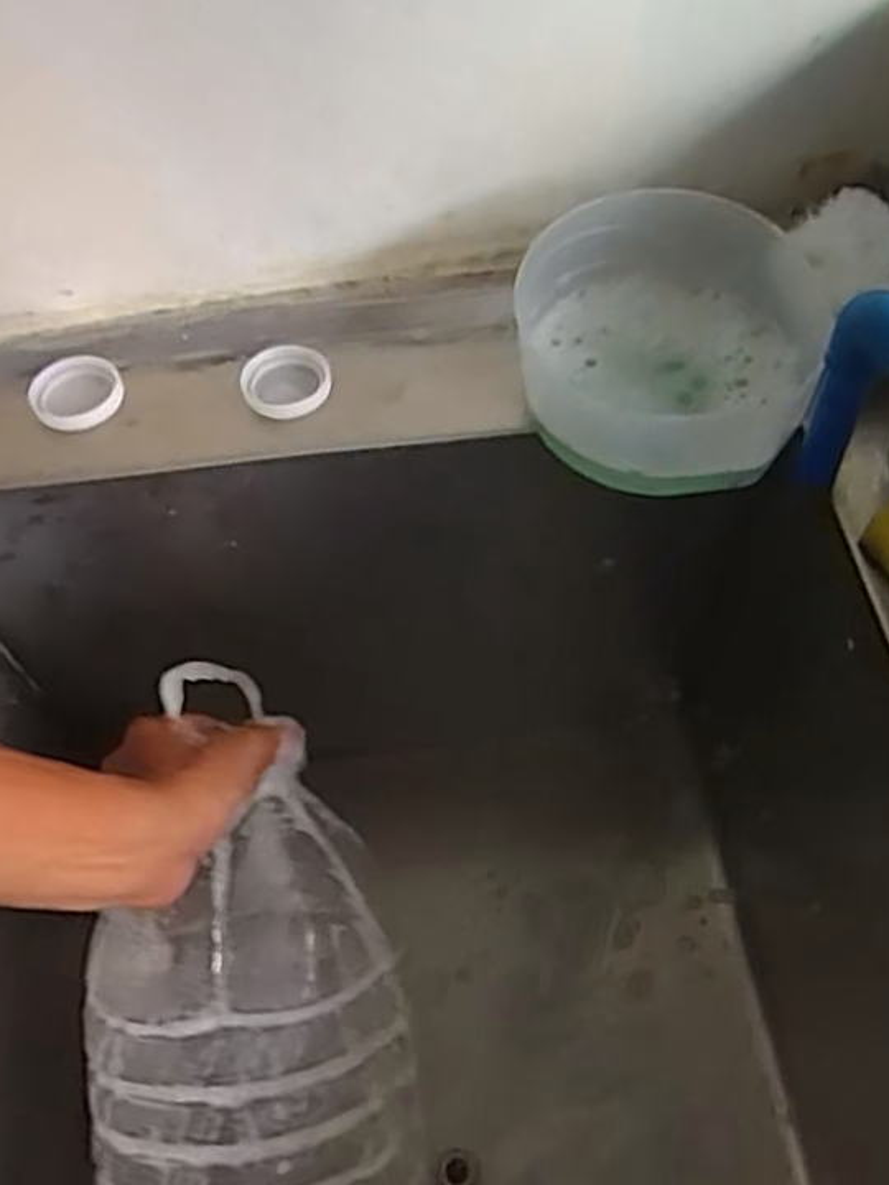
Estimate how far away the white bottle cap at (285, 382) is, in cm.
53.0
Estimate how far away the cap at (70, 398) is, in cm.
52.7
